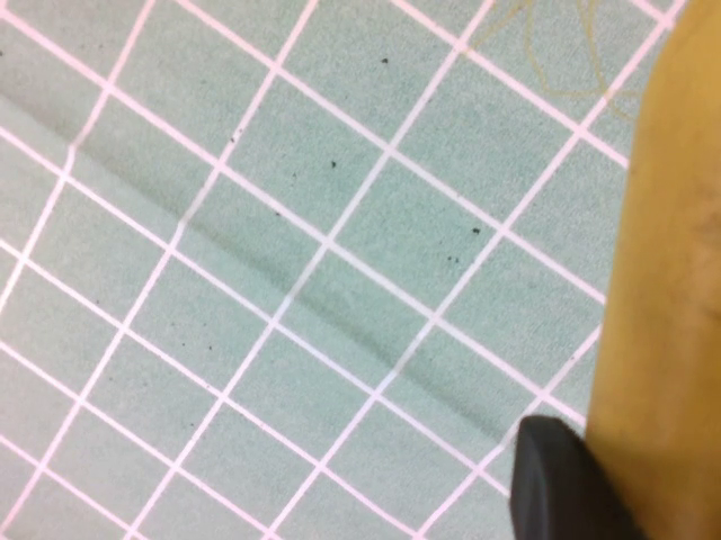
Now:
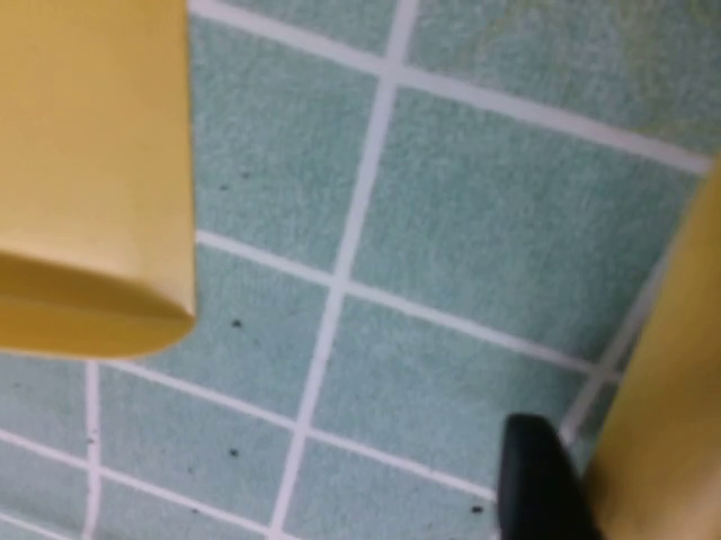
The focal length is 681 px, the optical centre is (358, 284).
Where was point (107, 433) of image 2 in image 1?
[249, 135]
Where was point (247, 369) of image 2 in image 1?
[375, 98]
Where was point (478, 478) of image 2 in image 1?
[486, 206]
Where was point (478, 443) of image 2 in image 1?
[495, 178]
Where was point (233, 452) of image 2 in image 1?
[333, 164]
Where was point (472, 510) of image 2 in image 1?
[473, 232]
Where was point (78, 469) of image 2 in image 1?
[206, 165]
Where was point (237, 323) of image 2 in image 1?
[384, 62]
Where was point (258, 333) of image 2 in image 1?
[394, 72]
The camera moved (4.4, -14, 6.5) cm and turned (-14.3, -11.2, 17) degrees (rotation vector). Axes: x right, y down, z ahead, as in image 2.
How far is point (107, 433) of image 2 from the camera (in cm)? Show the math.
Same point in image 1: (249, 135)
Lens distortion: small
Corrected for the turn = (249, 135) rotated by (14.3, 11.2, -17) degrees = (311, -28)
Shift in y = -28 − 433 = -461 px
Pixels from centre = -28 − 284 = -312 px
Depth = (focal length × move down − pixels from centre × move ahead) / shift = (681 × (-14) − (-312) × 6.5) / (-461) = (-9534 − (-2028)) / (-461) = -7506 / (-461) = 16.3 cm
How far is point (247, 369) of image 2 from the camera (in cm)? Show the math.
Same point in image 1: (375, 98)
Lens distortion: small
Corrected for the turn = (375, 98) rotated by (14.3, 11.2, -17) degrees = (428, -123)
Shift in y = -123 − 369 = -492 px
Pixels from centre = -123 − 284 = -407 px
Depth = (focal length × move down − pixels from centre × move ahead) / shift = (681 × (-14) − (-407) × 6.5) / (-492) = (-9534 − (-2645.5)) / (-492) = -6888.5 / (-492) = 14.0 cm
